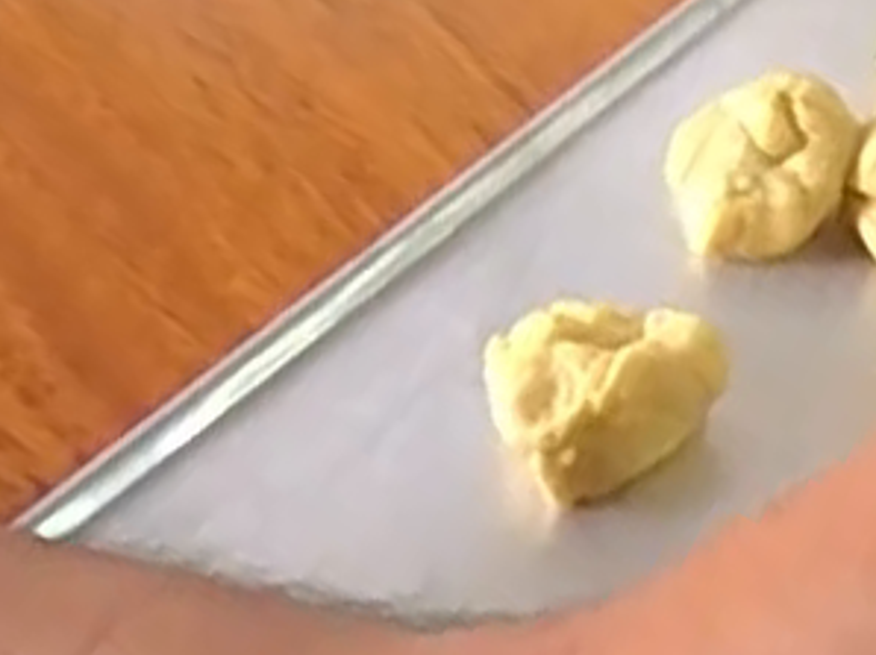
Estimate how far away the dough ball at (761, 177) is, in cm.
37.8
